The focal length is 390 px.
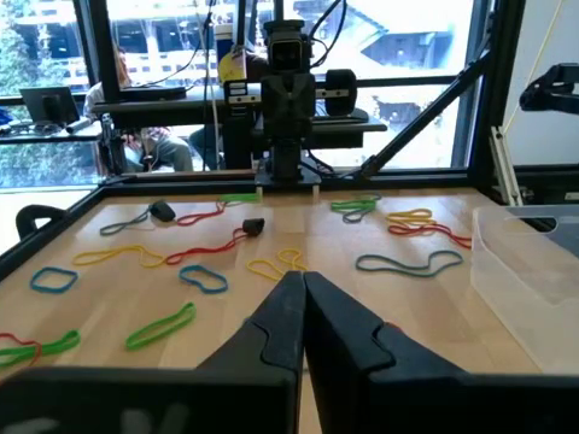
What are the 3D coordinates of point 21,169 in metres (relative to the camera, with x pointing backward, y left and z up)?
(-3.325, 2.424, 0.431)

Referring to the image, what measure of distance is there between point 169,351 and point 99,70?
0.933m

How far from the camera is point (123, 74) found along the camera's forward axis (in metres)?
1.058

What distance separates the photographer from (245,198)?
0.726 meters

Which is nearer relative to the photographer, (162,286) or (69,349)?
(69,349)

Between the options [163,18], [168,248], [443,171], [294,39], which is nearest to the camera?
[168,248]

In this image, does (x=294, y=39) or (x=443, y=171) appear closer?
(x=294, y=39)

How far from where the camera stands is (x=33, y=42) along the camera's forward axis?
9.545 feet

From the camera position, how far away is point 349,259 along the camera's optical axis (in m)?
0.499

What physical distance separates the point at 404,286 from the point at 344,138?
27.19 inches

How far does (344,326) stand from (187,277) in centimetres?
40.9

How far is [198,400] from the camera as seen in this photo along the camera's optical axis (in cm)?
3.5

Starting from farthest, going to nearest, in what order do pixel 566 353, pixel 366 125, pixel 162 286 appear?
pixel 366 125
pixel 162 286
pixel 566 353

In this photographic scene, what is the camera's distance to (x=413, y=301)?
412 mm

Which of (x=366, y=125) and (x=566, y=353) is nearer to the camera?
(x=566, y=353)

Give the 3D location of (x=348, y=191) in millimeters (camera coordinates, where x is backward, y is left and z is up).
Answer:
(-754, -109, 49)

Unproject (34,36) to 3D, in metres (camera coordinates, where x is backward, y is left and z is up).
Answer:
(-2.895, 1.997, 1.413)

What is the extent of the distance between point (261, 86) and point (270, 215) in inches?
8.17

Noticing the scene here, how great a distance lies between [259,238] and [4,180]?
12.494ft

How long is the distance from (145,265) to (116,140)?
0.833m

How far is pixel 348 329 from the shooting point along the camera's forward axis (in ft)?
0.238

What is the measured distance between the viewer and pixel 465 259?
1.632 ft

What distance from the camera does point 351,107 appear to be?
583mm
